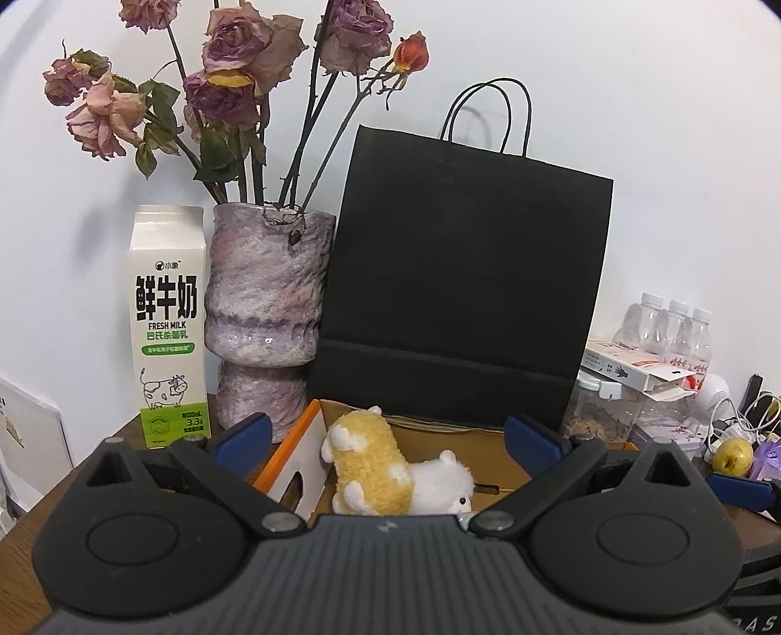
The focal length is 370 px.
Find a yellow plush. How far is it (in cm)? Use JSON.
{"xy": [375, 483], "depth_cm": 24.4}
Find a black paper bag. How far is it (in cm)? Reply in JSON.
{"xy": [464, 272], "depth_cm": 31.2}
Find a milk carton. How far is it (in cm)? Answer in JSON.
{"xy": [166, 256], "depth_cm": 26.3}
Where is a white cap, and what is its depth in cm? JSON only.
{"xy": [649, 298], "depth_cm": 39.1}
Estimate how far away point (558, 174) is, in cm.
28.6
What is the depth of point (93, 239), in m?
0.411
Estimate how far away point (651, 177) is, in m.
0.382
